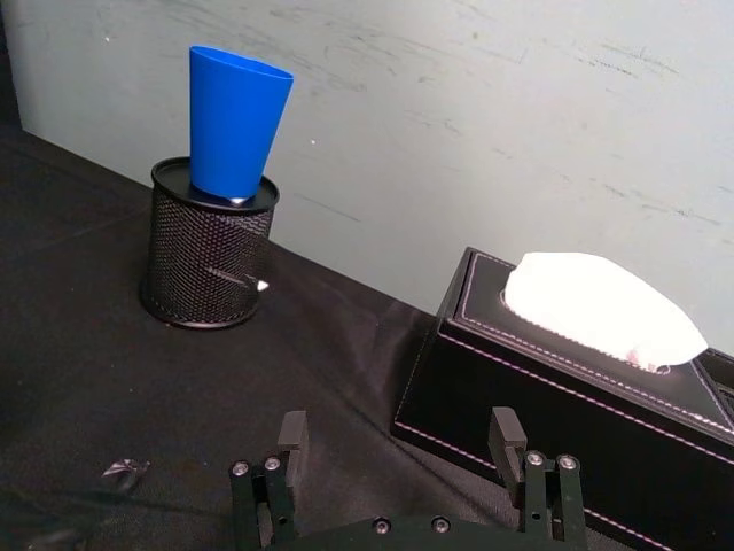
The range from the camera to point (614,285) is 289mm.
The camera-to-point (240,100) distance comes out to 257mm.
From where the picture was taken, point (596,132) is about 557mm away.
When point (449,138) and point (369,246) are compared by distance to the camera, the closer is point (449,138).
